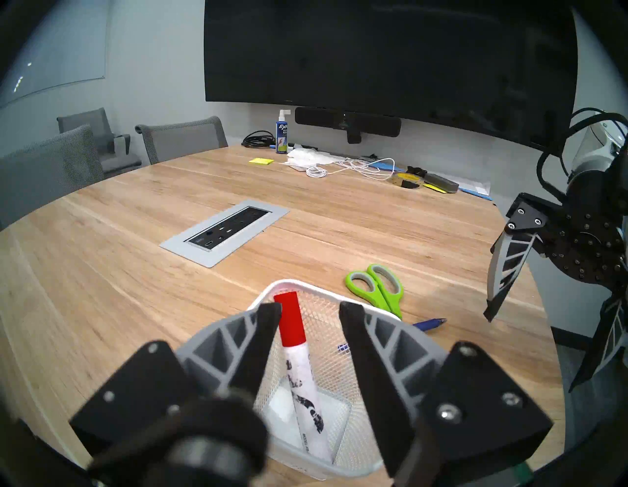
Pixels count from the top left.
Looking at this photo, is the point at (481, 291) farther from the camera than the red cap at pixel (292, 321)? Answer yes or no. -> Yes.
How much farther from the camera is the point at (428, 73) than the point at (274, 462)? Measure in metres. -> 0.62
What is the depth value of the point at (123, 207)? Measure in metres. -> 0.49
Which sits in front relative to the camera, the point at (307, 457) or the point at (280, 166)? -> point at (307, 457)
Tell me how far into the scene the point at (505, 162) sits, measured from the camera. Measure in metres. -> 0.88
